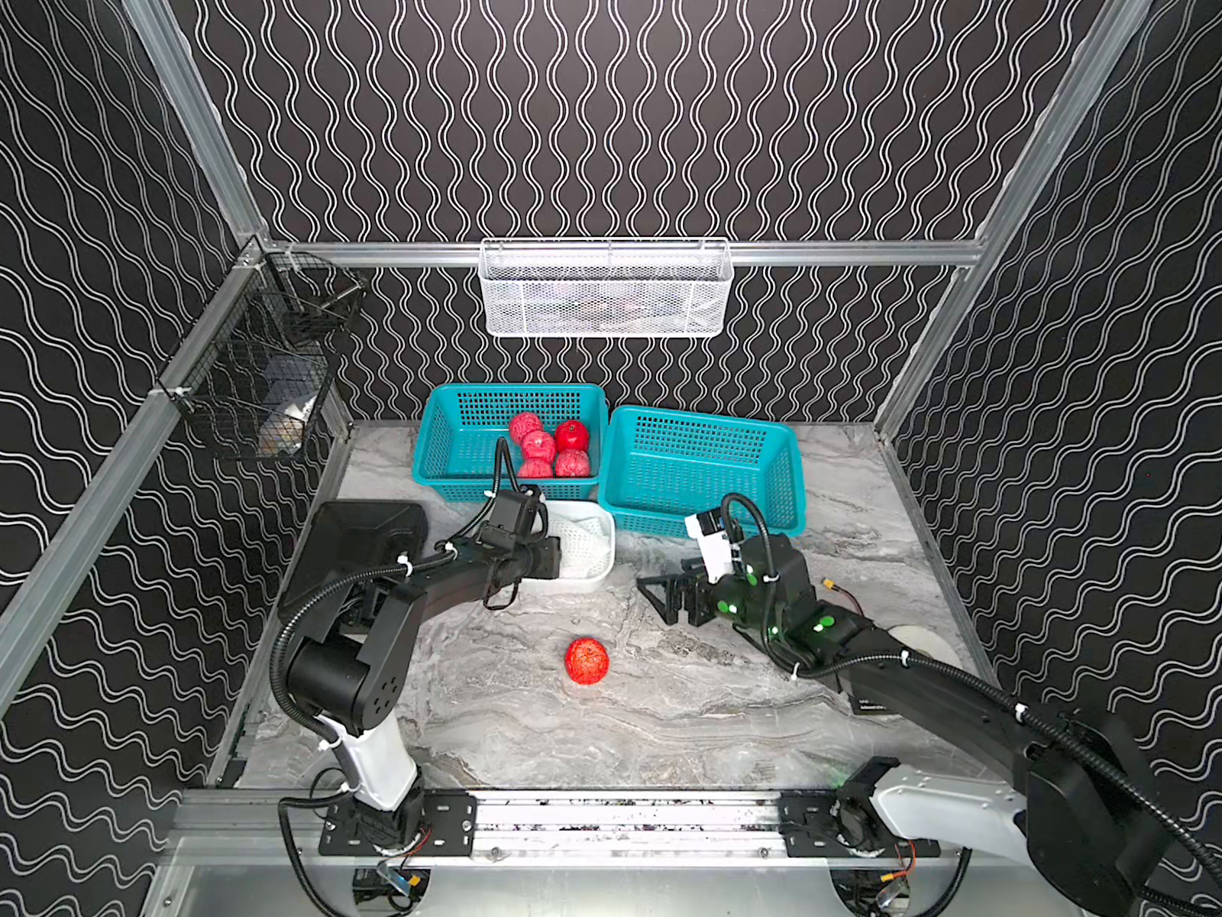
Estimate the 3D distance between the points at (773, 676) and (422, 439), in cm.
72.9
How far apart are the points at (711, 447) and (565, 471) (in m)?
0.30
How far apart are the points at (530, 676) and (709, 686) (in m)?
0.28
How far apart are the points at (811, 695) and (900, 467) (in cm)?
60.1
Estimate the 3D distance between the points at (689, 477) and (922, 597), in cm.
45.5
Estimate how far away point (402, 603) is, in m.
0.50
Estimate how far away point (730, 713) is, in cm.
85.4
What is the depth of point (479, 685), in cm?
88.1
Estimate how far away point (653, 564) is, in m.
1.01
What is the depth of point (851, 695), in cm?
58.5
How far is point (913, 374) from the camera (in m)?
1.13
